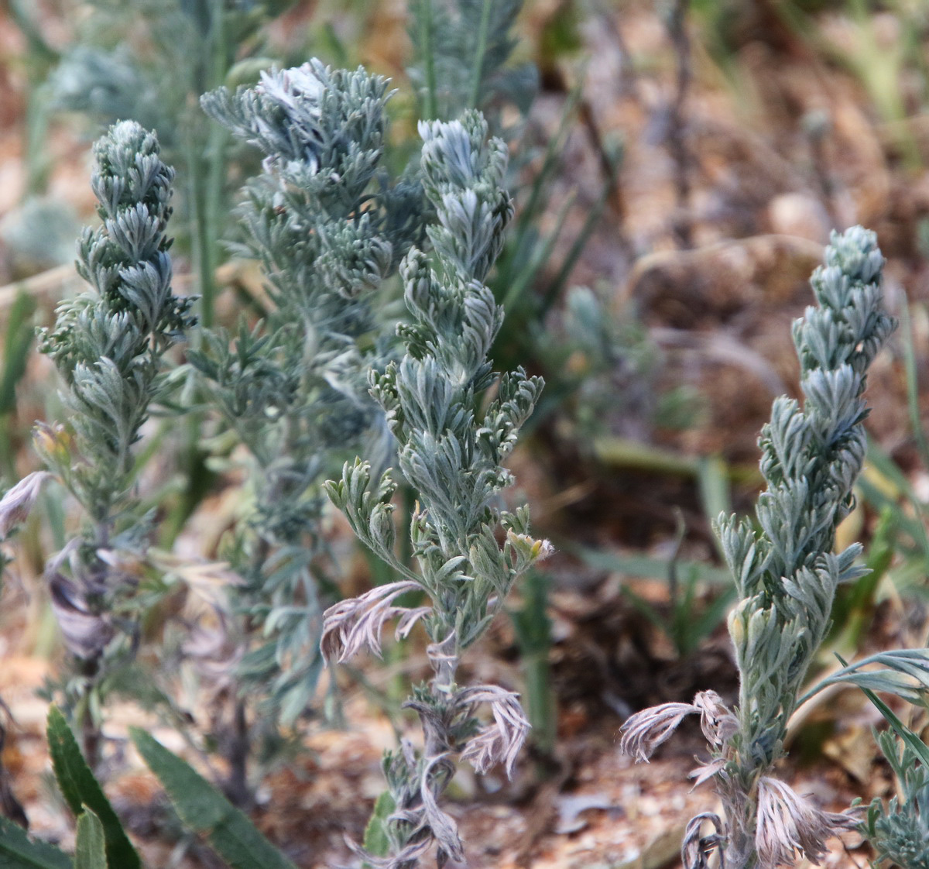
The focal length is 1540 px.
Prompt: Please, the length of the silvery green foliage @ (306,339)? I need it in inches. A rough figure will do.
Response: 6 inches

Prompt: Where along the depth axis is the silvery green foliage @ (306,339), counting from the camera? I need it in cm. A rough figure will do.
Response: 35 centimeters

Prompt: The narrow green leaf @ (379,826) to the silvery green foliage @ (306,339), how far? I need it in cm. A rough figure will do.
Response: 11 centimeters

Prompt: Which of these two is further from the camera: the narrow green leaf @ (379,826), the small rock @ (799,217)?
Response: The small rock

